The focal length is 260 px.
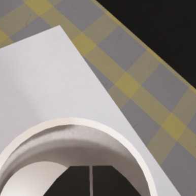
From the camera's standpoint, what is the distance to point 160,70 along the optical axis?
0.862 ft

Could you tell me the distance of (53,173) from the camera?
0.188 metres

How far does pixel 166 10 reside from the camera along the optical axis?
1.962ft

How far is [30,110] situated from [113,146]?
0.347ft

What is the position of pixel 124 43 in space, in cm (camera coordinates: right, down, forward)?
(2.6, -5.3, 26.2)

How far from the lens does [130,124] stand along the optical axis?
0.228m

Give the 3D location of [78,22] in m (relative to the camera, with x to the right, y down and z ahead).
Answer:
(-0.019, -0.073, 0.254)

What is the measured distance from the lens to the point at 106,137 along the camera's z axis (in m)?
0.116

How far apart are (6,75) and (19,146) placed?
123mm

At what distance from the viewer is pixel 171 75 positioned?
0.264 meters

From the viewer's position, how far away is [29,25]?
0.235 m

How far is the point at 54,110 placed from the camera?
0.692 feet

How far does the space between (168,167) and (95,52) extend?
12.2 centimetres

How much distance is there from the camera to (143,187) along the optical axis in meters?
0.112

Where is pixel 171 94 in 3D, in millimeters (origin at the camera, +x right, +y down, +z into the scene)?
(70, -3, 255)
